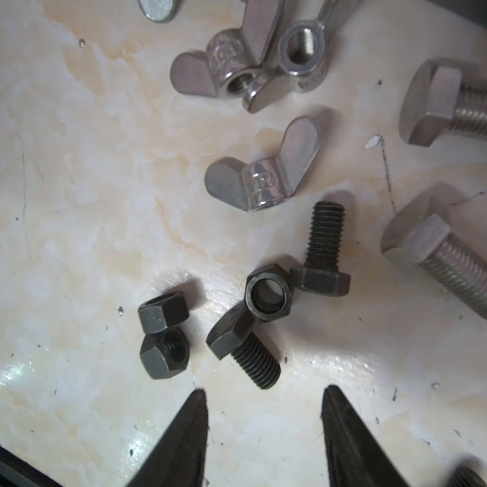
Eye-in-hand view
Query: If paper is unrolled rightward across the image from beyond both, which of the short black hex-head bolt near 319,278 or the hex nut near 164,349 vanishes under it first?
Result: the hex nut
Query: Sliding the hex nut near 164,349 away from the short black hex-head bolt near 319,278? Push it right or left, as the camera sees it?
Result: left
